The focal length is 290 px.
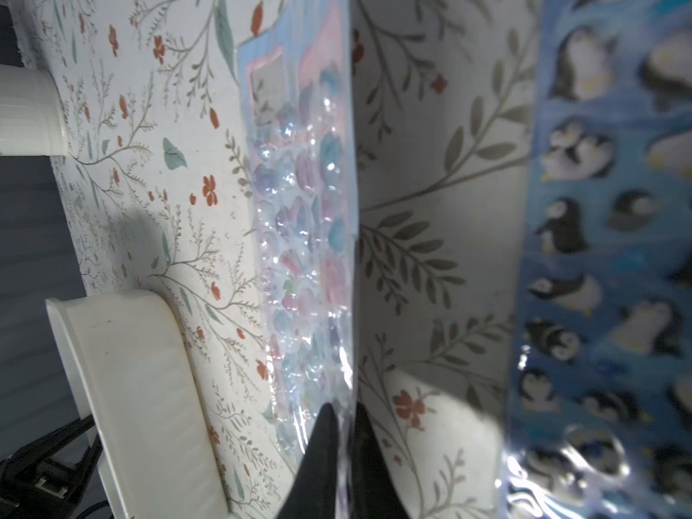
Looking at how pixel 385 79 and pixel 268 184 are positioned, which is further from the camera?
pixel 268 184

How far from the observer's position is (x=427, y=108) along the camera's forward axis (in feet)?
0.251

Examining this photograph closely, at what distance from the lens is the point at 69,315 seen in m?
0.196

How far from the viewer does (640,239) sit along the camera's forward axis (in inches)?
2.23

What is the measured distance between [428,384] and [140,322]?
0.225m

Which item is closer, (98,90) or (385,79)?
(385,79)

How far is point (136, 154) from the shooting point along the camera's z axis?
0.222 metres

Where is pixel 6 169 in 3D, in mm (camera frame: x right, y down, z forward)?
(-565, -139, 481)

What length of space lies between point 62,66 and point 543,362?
462mm

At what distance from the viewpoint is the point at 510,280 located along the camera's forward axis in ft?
0.241

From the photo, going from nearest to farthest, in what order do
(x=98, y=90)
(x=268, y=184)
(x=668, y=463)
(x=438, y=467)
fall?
1. (x=668, y=463)
2. (x=438, y=467)
3. (x=268, y=184)
4. (x=98, y=90)

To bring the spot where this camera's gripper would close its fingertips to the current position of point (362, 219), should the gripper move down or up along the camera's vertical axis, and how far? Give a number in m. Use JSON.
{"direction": "up", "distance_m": 0.062}

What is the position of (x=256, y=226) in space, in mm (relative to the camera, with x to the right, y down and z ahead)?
(-43, -15, 139)

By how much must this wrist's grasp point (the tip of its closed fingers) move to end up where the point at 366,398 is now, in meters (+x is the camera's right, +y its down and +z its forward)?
(0.007, 0.003, 0.022)

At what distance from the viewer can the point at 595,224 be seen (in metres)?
0.061

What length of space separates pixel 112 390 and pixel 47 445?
16.6cm

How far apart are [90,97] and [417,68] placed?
1.074 feet

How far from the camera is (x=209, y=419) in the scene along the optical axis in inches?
9.85

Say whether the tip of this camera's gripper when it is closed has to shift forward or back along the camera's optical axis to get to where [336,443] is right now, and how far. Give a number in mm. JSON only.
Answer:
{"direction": "back", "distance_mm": 23}

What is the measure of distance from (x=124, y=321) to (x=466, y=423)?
0.780 feet

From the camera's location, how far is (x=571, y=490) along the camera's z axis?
76 mm

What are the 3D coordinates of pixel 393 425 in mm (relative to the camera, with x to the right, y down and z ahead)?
(18, 59, 112)

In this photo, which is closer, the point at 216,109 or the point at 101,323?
the point at 216,109

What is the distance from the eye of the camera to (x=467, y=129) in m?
0.072

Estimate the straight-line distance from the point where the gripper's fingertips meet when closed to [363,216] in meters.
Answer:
0.063

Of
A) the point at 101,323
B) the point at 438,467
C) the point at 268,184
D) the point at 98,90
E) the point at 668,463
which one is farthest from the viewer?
the point at 98,90

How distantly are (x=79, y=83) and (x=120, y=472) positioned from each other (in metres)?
0.320
